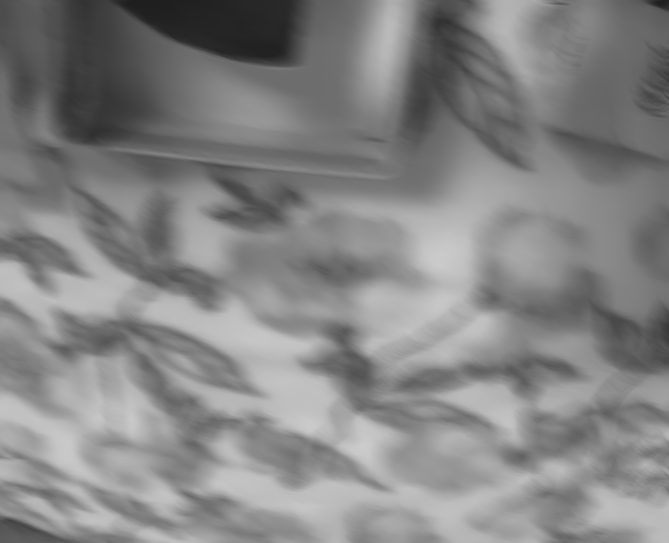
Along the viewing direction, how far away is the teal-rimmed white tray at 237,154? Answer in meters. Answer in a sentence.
Relative to the camera, the teal-rimmed white tray at 237,154 sits at a depth of 0.171 metres.

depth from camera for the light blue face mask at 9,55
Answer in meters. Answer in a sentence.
From the lens, the light blue face mask at 9,55 is about 0.142 metres away.

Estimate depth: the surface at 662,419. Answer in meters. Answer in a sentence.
Measured from the camera, the surface at 662,419 is 0.238 metres away.

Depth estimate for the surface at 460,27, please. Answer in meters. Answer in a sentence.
The range from the camera to the surface at 460,27 is 0.173 metres.

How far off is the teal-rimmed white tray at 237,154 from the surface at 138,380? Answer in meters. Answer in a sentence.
In the real scene, the surface at 138,380 and the teal-rimmed white tray at 237,154 are separated by 0.139 metres, point to point.

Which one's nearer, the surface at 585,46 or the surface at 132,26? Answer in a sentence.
In this photo, of the surface at 585,46 and the surface at 132,26, the one closer to the camera is the surface at 585,46.

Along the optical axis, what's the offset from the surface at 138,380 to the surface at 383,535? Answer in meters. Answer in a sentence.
The additional distance from the camera to the surface at 383,535, beyond the surface at 138,380, is 0.047 metres.

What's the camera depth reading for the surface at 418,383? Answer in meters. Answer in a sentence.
The surface at 418,383 sits 0.245 metres from the camera.

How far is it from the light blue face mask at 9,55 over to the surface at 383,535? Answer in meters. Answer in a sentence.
A straight line from the light blue face mask at 9,55 to the surface at 383,535 would be 0.296 metres long.

